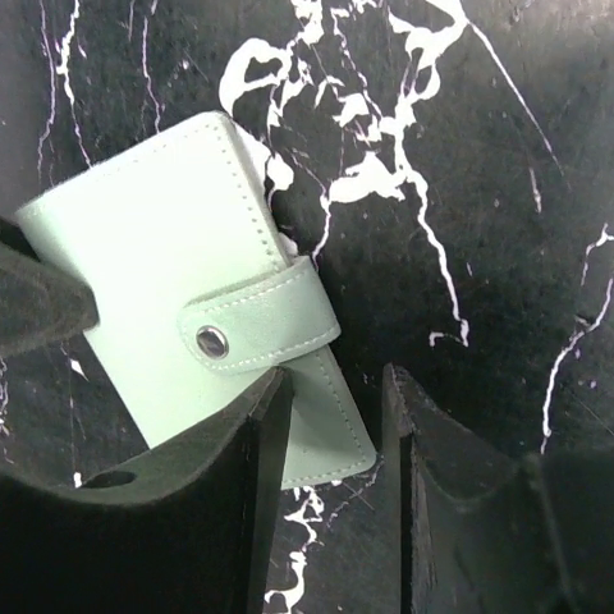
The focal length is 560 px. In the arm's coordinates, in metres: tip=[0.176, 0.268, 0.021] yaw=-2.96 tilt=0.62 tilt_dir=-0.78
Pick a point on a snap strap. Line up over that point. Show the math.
Snap strap: at (260, 325)
Spot straight below the gripper: (334, 376)
Gap right in the picture ≈ -0.016 m
Gap up in the picture ≈ 0.016 m
Picture right, in the arm's axes = (cos(yaw), sin(yaw)) = (cos(-2.96), sin(-2.96)) = (-0.984, -0.181)
Picture up, in the arm's axes = (-sin(yaw), cos(yaw)) = (0.181, -0.984)
Move = gap right · picture right + gap up · picture up = -0.016 · (-0.984, -0.181) + 0.016 · (0.181, -0.984) = (0.019, -0.013) m
New position = tip + move = (0.176, 0.268) + (0.019, -0.013) = (0.195, 0.255) m
Length of the move = √(0.019² + (-0.013)²) = 0.023 m
Lined up before the move (within 0.02 m)? 0.023 ≥ 0.02, so no
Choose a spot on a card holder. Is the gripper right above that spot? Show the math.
Card holder: at (155, 227)
Spot straight below the gripper: (334, 376)
Gap right in the picture ≈ -0.046 m
Gap up in the picture ≈ 0.039 m
Picture right, in the arm's axes = (cos(yaw), sin(yaw)) = (cos(-2.96), sin(-2.96)) = (-0.984, -0.181)
Picture up, in the arm's axes = (-sin(yaw), cos(yaw)) = (0.181, -0.984)
Move = gap right · picture right + gap up · picture up = -0.046 · (-0.984, -0.181) + 0.039 · (0.181, -0.984) = (0.052, -0.030) m
New position = tip + move = (0.176, 0.268) + (0.052, -0.030) = (0.228, 0.238) m
Length of the move = √(0.052² + (-0.030)²) = 0.060 m
Lined up (within 0.02 m)? 0.060 ≥ 0.02, so no
